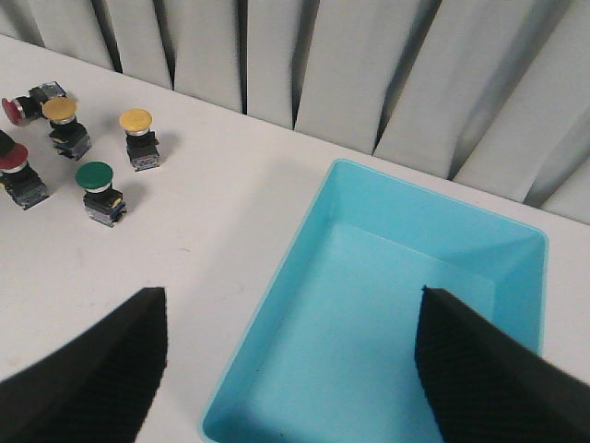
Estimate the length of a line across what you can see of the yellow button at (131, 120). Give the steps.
Actual size ≈ 3.8 cm
Edges: (119, 120), (151, 120)
Size in pixels = 151 − 119 = 32 px
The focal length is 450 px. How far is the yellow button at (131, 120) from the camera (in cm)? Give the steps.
Depth = focal length × actual size / size in pixels = 450 × 3.8 / 32 = 53.4 cm
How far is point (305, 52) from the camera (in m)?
0.585
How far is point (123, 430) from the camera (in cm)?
9.0
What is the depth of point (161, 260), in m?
0.530
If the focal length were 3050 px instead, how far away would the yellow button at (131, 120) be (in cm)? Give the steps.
Depth = focal length × actual size / size in pixels = 3050 × 3.8 / 32 = 362.2 cm
